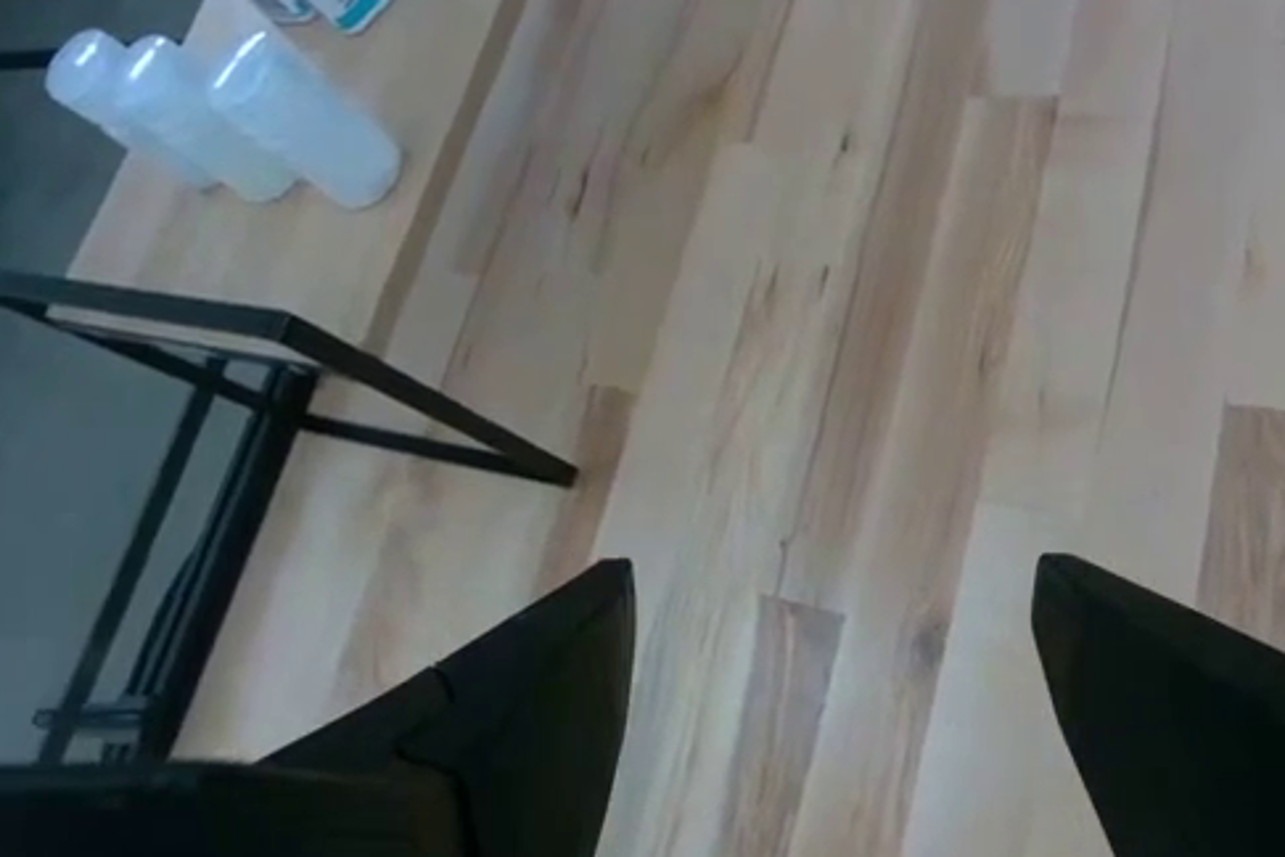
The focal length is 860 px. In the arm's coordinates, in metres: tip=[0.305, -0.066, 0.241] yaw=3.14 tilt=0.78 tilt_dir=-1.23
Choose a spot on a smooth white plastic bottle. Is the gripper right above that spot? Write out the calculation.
Smooth white plastic bottle: at (85, 72)
Where the gripper would land: (989, 720)
Error right in the picture ≈ -0.290 m
Error up in the picture ≈ 0.227 m
Picture right, in the arm's axes = (cos(yaw), sin(yaw)) = (cos(3.14), sin(3.14)) = (-1.000, 0.002)
Picture up, in the arm's axes = (-sin(yaw), cos(yaw)) = (-0.002, -1.000)
Move = error right · picture right + error up · picture up = -0.290 · (-1.000, 0.002) + 0.227 · (-0.002, -1.000) = (0.290, -0.228) m
New position = tip + move = (0.305, -0.066) + (0.290, -0.228) = (0.595, -0.294) m
Distance to move = √(0.290² + (-0.228)²) = 0.369 m
Lined up (within 0.02 m)? 0.369 ≥ 0.02, so no
